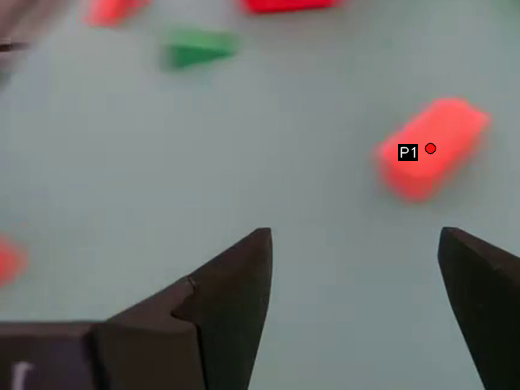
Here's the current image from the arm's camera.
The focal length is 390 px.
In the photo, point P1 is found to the right of the gripper.
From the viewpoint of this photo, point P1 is 22.0 centimetres away.
